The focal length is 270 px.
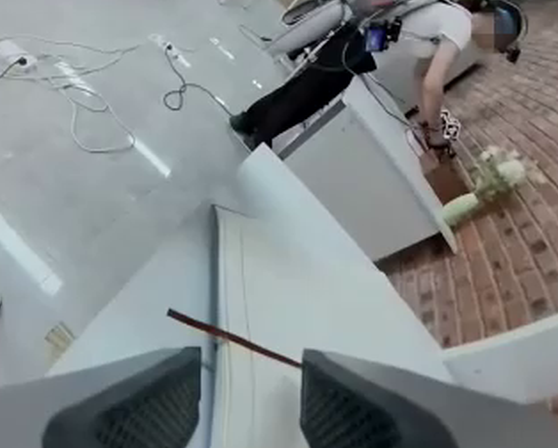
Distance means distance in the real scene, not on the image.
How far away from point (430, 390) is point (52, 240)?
1044mm

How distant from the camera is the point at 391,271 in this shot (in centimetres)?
97.6

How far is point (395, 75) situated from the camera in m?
1.677

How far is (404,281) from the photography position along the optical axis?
2.913 feet

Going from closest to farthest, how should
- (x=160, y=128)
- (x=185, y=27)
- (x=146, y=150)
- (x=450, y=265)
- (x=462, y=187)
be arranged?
(x=450, y=265) < (x=462, y=187) < (x=146, y=150) < (x=160, y=128) < (x=185, y=27)

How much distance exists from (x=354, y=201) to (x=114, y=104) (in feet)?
4.016

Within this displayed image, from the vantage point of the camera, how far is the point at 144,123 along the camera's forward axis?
1212 millimetres

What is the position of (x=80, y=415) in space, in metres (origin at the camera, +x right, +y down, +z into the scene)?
(-0.048, 0.049, 0.048)

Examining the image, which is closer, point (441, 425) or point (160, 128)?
point (441, 425)

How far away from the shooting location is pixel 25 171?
28.74 inches

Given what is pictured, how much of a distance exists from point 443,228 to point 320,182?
41.3cm

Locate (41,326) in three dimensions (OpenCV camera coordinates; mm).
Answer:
(-710, 319, 605)

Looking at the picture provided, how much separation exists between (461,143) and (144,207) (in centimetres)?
153.2

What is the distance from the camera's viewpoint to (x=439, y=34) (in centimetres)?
83.8

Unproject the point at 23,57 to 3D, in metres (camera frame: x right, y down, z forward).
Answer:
(-1.210, -0.812, 0.828)

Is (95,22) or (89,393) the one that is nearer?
(89,393)

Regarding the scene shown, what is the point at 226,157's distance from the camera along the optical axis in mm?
1487

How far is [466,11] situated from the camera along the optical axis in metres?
0.790

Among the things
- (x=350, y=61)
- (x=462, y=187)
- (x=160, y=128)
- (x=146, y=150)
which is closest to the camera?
(x=462, y=187)

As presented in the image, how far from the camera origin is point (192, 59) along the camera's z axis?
175.3cm

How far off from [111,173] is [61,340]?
67.5 centimetres

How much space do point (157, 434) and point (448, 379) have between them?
1.282ft

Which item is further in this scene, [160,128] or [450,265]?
[160,128]
